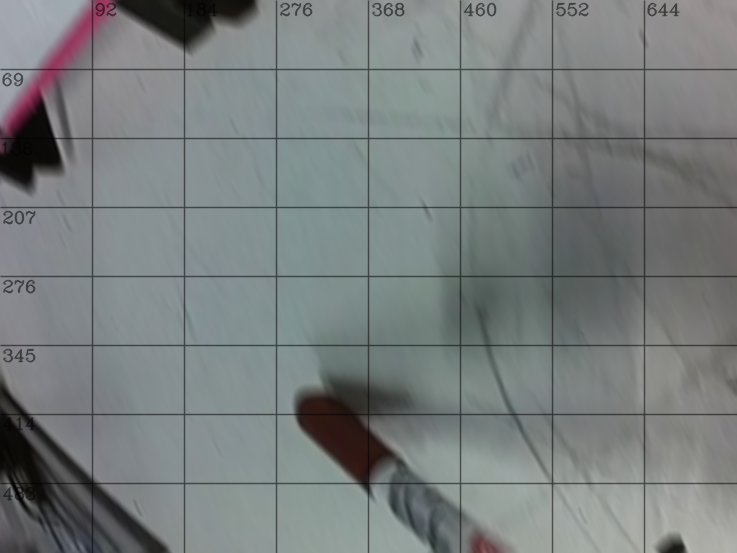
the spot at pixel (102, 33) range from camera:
9 in
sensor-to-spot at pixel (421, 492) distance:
5 in
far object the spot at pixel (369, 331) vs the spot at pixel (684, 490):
The spot at pixel (369, 331)
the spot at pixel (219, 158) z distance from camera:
7 in
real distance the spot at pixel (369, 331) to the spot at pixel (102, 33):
6 in
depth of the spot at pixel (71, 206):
11 in
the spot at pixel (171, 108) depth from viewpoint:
8 in
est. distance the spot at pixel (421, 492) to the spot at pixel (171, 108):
5 in
